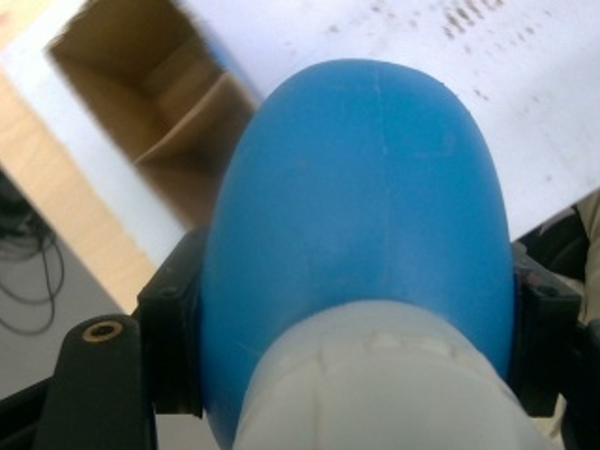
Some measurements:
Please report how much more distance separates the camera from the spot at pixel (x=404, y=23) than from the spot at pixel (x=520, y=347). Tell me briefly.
0.338 metres farther.

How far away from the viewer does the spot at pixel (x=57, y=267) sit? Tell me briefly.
Looks like 1.254 metres.

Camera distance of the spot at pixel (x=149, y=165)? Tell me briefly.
Roughly 0.318 metres.

